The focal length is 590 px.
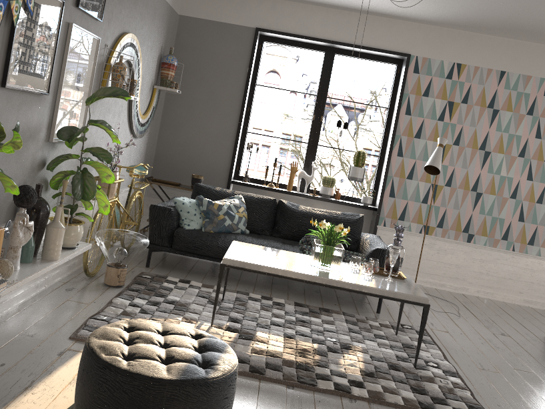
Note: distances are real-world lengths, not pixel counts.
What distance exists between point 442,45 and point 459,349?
359 centimetres

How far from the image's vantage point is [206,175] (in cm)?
703

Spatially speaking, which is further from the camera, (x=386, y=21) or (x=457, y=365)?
(x=386, y=21)

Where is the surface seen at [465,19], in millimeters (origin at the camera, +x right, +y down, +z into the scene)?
(2054, -1973, 6215)

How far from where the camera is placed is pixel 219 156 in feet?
23.0

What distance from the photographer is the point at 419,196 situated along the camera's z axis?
6985 mm

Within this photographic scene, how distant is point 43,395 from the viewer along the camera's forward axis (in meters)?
2.83

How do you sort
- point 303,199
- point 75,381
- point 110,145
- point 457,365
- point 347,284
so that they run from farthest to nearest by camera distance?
point 303,199
point 110,145
point 457,365
point 347,284
point 75,381

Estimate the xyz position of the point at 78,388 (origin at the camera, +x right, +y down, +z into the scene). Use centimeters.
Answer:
(-85, 81, 264)

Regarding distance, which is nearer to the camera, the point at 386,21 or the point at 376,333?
the point at 376,333

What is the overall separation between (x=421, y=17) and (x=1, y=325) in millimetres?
5221

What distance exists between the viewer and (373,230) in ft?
23.0

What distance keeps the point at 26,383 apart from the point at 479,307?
16.4 feet

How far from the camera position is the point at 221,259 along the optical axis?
5426mm

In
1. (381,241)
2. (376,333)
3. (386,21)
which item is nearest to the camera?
(376,333)

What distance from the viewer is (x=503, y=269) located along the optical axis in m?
7.04

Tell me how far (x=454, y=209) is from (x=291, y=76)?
3137 centimetres

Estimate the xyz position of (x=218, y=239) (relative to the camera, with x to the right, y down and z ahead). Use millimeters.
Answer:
(-497, 322, 5452)

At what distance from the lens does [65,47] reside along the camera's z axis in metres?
3.79

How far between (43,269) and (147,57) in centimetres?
306

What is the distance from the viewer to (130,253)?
458 centimetres

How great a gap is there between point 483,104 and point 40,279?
516cm

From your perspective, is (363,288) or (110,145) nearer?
(363,288)
